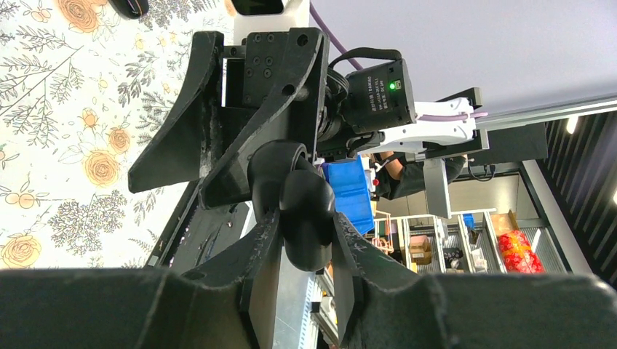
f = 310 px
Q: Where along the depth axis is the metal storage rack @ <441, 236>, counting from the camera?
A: about 4043 mm
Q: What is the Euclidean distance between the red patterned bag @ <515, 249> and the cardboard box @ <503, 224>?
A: about 446 mm
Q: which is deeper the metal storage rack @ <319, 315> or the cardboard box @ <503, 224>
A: the cardboard box
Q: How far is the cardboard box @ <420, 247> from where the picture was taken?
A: about 4063 mm
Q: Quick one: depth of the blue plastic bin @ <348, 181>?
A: about 981 mm
